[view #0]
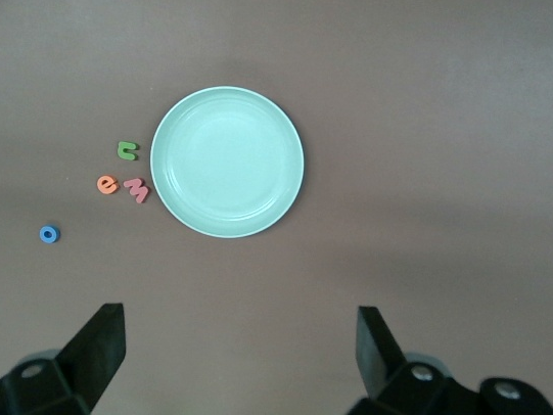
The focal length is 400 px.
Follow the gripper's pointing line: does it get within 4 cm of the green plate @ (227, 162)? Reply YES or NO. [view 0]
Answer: NO
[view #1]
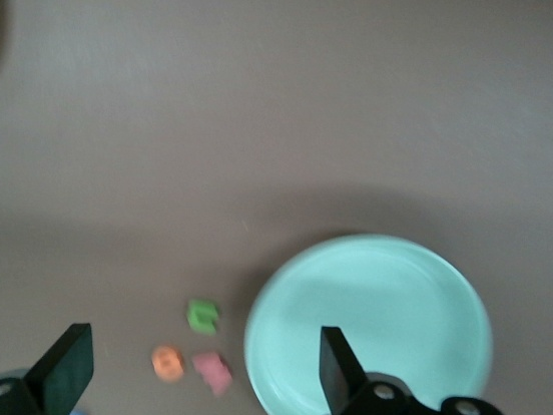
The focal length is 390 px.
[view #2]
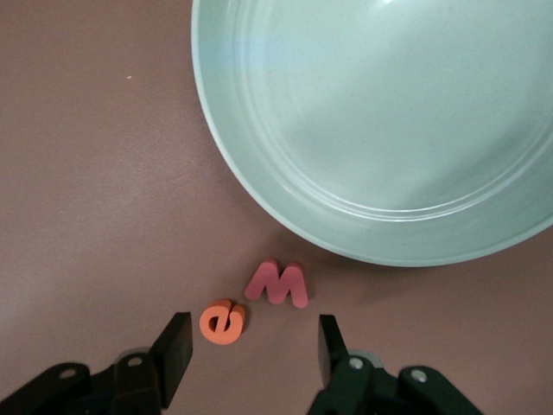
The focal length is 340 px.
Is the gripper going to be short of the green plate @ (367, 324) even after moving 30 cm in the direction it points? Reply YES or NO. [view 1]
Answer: NO
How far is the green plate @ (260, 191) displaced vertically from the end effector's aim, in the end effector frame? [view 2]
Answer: 7 cm up.
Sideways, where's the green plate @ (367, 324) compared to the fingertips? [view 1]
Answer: Around 13 cm right.
